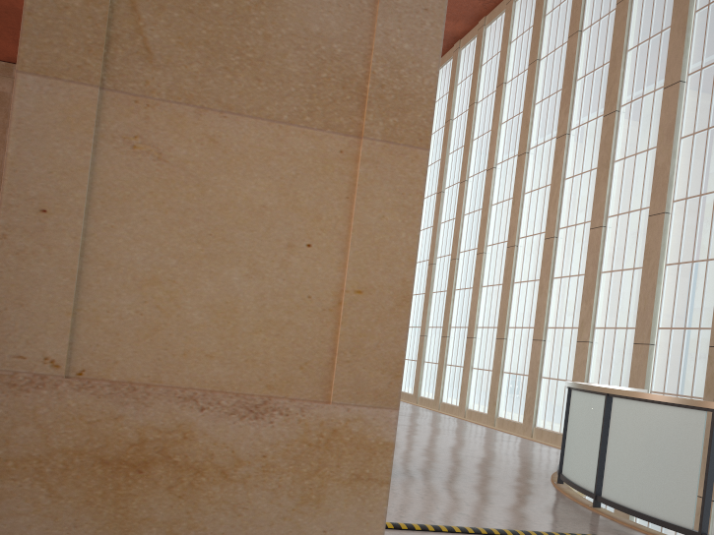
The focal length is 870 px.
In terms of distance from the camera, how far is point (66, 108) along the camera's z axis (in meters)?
6.39

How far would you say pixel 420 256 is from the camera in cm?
4485

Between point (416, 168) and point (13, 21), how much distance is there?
48.4 m

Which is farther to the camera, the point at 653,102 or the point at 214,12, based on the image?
the point at 653,102

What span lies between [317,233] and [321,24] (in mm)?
1593

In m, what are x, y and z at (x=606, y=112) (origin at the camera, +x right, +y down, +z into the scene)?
(7.66, -4.75, 26.90)

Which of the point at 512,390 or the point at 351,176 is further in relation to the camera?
the point at 512,390

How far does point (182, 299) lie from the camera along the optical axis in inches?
256

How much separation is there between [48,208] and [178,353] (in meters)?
1.34

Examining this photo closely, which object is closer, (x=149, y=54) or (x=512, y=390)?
(x=149, y=54)

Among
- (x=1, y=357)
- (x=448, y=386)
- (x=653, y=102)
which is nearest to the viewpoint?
(x=1, y=357)

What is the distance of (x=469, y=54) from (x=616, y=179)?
17.5 metres

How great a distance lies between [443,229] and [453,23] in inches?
371

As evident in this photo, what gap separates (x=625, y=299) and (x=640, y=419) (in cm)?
1355

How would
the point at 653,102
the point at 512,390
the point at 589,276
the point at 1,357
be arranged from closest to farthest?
the point at 1,357 → the point at 653,102 → the point at 589,276 → the point at 512,390

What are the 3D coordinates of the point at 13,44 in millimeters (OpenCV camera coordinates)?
(-20065, -12942, 54021)

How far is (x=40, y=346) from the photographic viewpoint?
6.23 meters

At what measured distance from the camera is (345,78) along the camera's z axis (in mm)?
6888

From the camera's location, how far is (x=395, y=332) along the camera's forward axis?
22.4 feet

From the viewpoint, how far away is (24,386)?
20.3 feet

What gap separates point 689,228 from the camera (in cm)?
2175

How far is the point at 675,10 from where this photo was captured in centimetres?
2391

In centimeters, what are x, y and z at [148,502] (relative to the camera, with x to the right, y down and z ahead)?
(-152, 171, 631)
